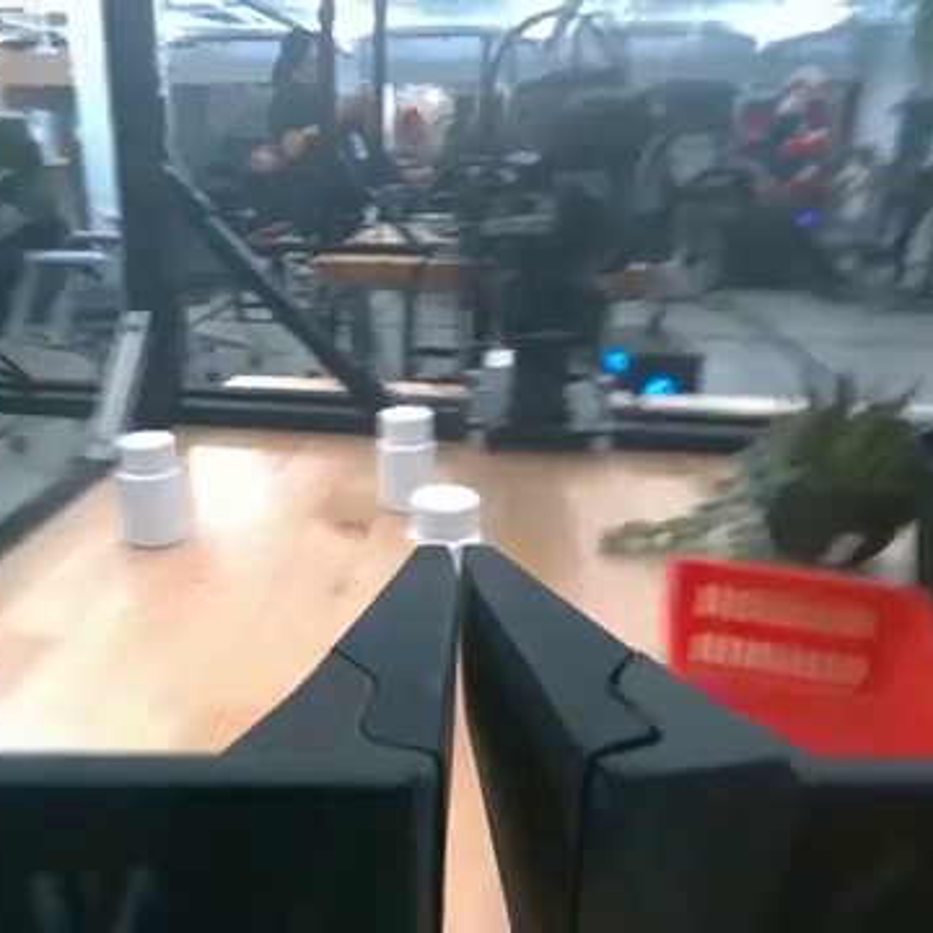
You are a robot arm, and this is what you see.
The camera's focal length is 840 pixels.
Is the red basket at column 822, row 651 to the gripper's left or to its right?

right

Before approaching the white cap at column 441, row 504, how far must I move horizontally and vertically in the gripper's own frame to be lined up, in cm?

right 2.5, down 12.3

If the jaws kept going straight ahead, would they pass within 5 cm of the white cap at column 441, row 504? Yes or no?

no

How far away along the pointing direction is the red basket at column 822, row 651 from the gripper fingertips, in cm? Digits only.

24.6

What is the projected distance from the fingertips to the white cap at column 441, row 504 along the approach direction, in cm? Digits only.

32.0

